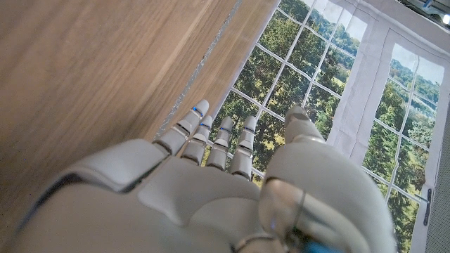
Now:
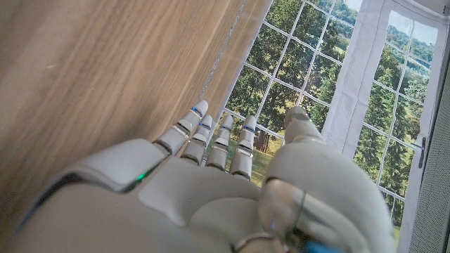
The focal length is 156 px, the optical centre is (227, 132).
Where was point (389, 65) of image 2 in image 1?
[392, 103]
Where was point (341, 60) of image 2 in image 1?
[340, 93]
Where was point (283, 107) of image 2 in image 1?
[271, 142]
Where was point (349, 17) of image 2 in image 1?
[350, 47]
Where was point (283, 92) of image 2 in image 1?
[273, 124]
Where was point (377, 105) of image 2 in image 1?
[378, 147]
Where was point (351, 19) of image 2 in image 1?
[352, 49]
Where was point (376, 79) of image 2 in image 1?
[377, 117]
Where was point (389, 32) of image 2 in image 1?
[393, 67]
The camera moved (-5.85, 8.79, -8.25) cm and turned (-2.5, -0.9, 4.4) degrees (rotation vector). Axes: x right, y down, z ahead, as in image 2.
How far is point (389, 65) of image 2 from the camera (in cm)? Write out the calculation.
Same point in image 1: (392, 103)
Lens distortion: small, but non-square pixels can throw off triangulation
Depth by eye: about 69.2 cm
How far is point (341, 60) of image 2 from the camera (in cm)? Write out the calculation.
Same point in image 1: (340, 93)
Lens distortion: small, but non-square pixels can throw off triangulation
Depth by eye: about 67.7 cm
